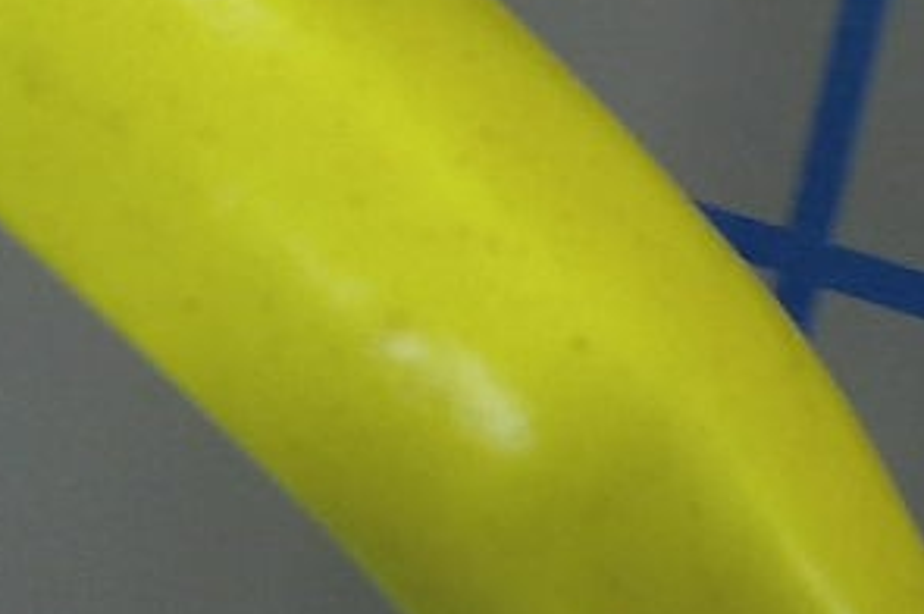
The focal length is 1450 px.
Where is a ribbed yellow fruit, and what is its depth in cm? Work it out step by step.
Location: (195, 64)
Edges: (198, 402), (565, 69)
Size in the image = √((565 - 198)² + (402 - 69)²) = 496 px
True size ≈ 3.6 cm
Distance = focal length × true size / size in the image = 1450 × 3.6 / 496 = 10.5 cm
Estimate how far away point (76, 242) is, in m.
0.101
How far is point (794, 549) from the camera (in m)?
0.102
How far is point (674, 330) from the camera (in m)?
0.102
